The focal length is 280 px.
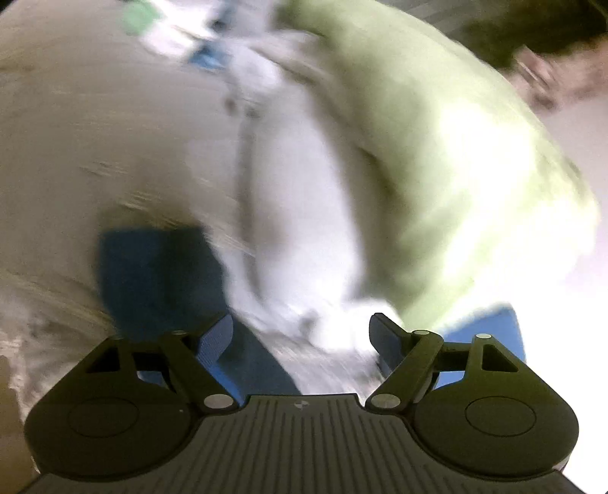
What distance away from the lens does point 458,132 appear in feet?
0.588

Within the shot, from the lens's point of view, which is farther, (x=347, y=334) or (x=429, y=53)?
(x=347, y=334)

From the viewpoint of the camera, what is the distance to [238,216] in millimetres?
324

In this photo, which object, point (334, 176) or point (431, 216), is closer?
point (431, 216)

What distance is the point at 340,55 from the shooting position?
0.849 feet

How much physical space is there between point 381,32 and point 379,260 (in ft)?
0.781

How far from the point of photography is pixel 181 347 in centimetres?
8.3

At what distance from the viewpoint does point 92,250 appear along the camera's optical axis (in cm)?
19.4

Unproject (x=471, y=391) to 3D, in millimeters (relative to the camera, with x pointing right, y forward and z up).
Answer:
(44, 57, -36)

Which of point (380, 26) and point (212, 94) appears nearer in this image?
point (380, 26)

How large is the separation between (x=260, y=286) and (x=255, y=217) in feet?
0.256

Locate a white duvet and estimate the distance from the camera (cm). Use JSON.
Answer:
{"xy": [300, 213], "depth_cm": 27.2}

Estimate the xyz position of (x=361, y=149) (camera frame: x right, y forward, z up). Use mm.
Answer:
(61, 268, 105)

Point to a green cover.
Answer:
(448, 171)

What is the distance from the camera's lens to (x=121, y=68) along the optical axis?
212 mm

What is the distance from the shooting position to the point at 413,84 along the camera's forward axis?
194 millimetres

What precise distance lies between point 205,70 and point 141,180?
260mm

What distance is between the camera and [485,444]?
0.040 m

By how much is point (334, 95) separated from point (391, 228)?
0.533 feet
